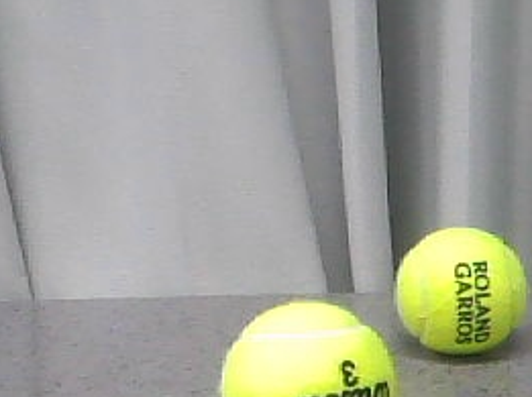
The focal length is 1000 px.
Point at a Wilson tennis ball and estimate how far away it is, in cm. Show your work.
Position in the image: (308, 375)
Opposite edges: (221, 388), (396, 388)
Apparent span = 396 - 221 = 175 px
Real span ≈ 6.7 cm
Depth = focal length * real span / apparent span = 1000 * 6.7 / 175 = 38.3 cm
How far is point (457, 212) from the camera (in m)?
0.648
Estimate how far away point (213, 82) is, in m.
0.622
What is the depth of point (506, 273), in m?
0.509
